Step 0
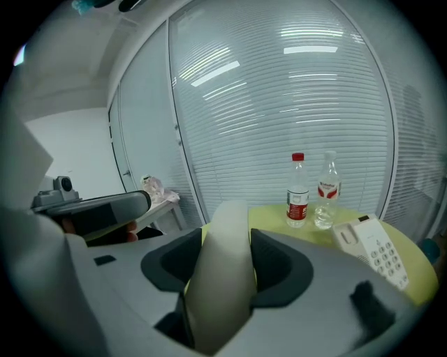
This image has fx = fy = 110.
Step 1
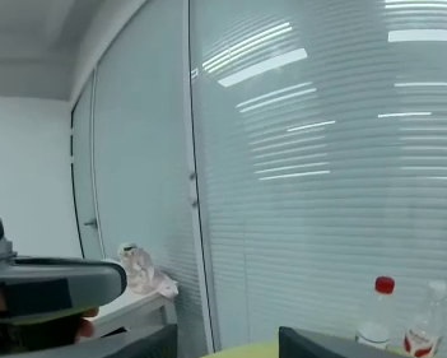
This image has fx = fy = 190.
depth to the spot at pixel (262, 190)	55.3 centimeters.
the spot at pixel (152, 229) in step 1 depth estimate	86.2 centimeters.
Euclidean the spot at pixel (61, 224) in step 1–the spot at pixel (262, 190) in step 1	232.4 centimeters.
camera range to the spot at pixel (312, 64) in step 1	46.9 centimeters.
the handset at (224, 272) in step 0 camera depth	7.7 centimeters.
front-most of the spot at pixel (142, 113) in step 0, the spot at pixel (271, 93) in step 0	The spot at pixel (271, 93) in step 0.
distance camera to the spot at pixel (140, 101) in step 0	66.7 centimeters.
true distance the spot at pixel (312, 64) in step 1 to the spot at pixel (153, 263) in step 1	100.0 centimeters.
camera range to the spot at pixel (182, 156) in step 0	60.3 centimeters.
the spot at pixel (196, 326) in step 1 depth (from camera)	66.7 centimeters.
